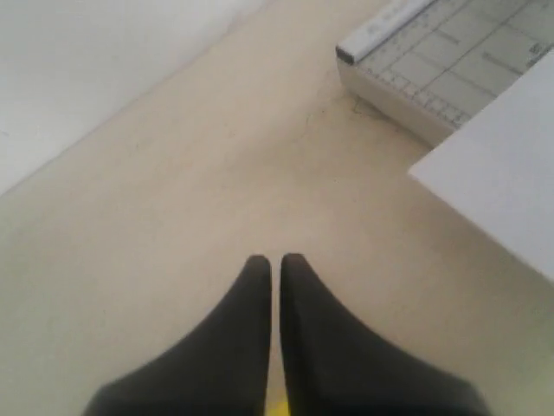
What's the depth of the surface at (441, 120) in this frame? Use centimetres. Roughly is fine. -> 25 cm
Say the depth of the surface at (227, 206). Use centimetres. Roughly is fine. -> 31 cm
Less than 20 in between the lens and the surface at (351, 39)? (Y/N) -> Y
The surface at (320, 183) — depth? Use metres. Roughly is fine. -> 0.29 m
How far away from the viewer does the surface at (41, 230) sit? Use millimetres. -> 345 mm
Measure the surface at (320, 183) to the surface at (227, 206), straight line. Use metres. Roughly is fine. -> 0.07 m
